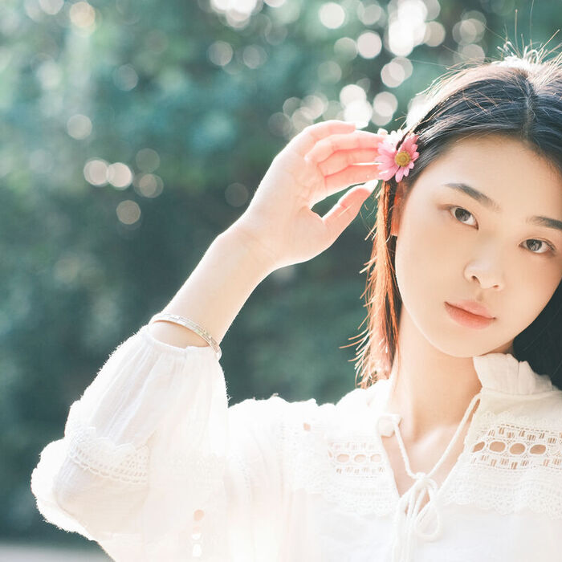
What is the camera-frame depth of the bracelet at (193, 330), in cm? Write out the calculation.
Edge pixels: (152, 317), (221, 352)
True size across the view ≈ 5.8 cm
Size in the image = √((221 − 152)² + (352 − 317)²) = 77 px
Focal length ≈ 1970 px
Depth = focal length × true size ÷ size in the image = 1970 × 5.8 ÷ 77 = 148.4 cm
